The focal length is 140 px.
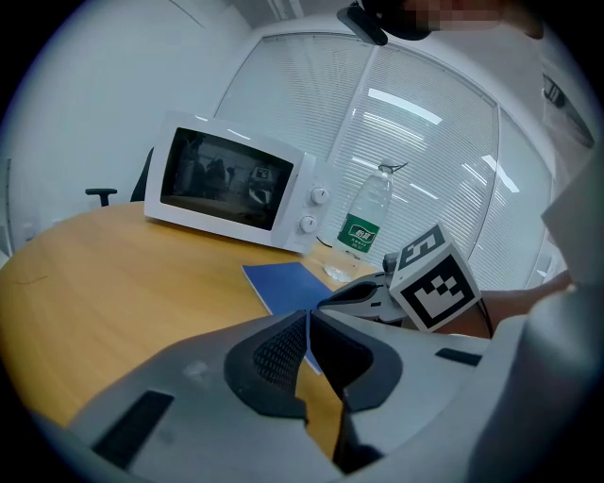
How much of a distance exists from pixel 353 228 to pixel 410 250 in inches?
7.26

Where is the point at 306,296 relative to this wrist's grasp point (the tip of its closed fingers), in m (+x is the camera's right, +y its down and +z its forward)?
(-0.006, 0.043, 0.130)

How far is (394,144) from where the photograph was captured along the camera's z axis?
0.64m

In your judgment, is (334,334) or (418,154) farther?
(418,154)

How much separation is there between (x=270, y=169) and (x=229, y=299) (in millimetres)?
260

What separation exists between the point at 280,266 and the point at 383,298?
0.21 metres

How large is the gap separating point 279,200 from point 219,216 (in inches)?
5.51

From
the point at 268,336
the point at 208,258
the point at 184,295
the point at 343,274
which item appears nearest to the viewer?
the point at 268,336

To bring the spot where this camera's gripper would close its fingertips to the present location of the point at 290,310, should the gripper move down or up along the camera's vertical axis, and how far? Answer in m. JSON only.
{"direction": "down", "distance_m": 0.047}

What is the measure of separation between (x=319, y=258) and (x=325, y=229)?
0.39 metres

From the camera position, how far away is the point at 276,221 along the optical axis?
329 mm

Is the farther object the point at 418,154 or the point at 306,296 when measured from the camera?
the point at 418,154

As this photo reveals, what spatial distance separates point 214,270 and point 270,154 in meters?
0.25

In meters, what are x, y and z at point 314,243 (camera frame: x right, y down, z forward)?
(0.041, 0.009, 0.588)

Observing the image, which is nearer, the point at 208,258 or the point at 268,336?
the point at 268,336

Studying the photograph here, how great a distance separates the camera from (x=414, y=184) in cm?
65.5

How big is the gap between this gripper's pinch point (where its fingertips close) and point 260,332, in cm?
5.4

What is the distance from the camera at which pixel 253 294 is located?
0.20 meters

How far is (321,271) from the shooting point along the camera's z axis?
365mm

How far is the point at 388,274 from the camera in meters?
0.16

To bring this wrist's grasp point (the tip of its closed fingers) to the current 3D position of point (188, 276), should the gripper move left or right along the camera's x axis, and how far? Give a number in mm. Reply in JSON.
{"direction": "left", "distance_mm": 178}

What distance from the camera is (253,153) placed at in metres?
0.26

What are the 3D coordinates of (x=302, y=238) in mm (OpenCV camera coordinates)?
(-6, -9, 367)

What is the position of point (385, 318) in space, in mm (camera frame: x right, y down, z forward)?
(83, 79, 125)

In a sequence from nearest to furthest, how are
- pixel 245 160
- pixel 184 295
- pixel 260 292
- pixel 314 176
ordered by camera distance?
1. pixel 184 295
2. pixel 260 292
3. pixel 245 160
4. pixel 314 176

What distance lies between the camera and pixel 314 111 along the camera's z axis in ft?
2.33

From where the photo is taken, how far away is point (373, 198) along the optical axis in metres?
0.30
